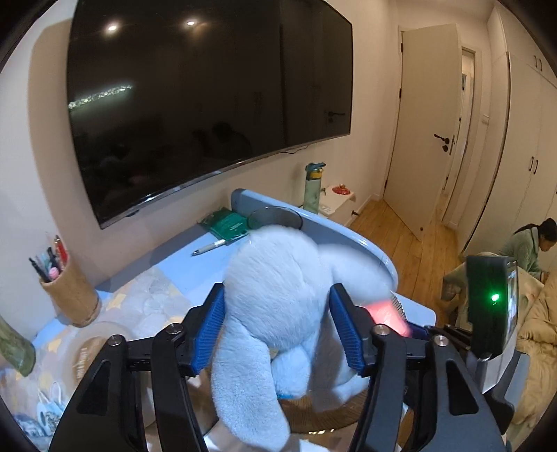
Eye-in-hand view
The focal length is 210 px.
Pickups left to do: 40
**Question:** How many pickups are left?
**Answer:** 40 pickups

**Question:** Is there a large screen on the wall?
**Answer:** Yes, a large dark screen is on the wall.

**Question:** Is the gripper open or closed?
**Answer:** Partly open, around something fluffy

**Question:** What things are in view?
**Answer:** A fluffy pale blue toy, a gripper, a large dark screen, a table, a cup of pens, a green bottle, a door and a person at the edge.

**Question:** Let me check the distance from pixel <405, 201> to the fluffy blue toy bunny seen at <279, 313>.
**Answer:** Around 2246 millimetres

